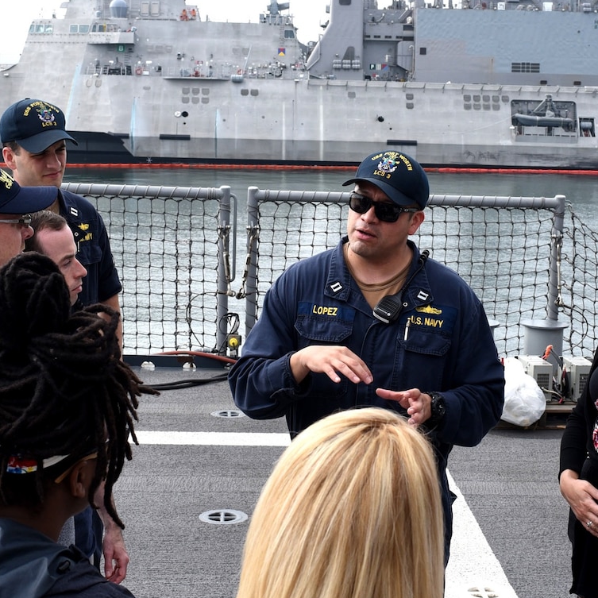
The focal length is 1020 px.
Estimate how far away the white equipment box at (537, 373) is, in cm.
612.9
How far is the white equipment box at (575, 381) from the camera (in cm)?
602.3
